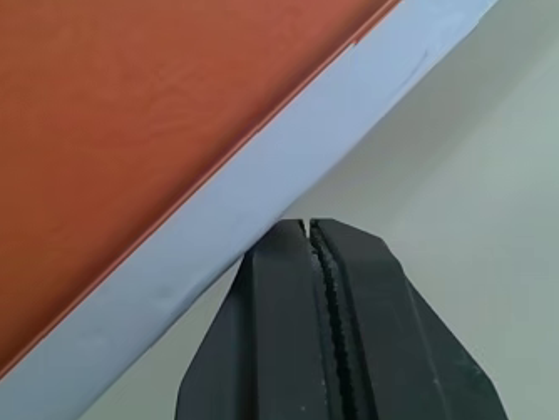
Relative to the camera, pixel (99, 204) sits at a depth of 8.8 cm.
A straight line from pixel (49, 280) to pixel (107, 17) would be 3.8 cm long.
Of pixel (96, 5) and pixel (271, 317), the lower depth value goes to pixel (271, 317).
